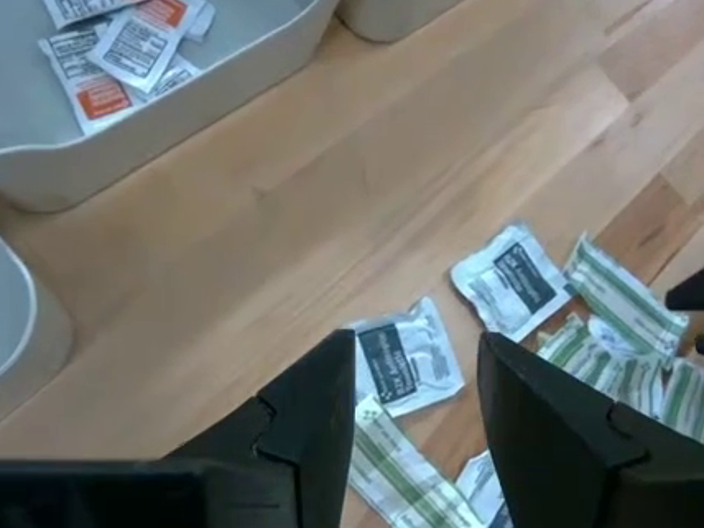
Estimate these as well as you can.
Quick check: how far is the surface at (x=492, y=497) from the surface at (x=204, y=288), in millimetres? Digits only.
172
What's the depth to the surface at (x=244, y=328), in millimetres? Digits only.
252
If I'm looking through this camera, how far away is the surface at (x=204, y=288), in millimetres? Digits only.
252
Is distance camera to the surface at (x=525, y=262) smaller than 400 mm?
Yes.
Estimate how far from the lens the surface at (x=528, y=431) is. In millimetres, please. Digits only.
78
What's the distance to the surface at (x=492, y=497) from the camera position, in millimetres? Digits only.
255
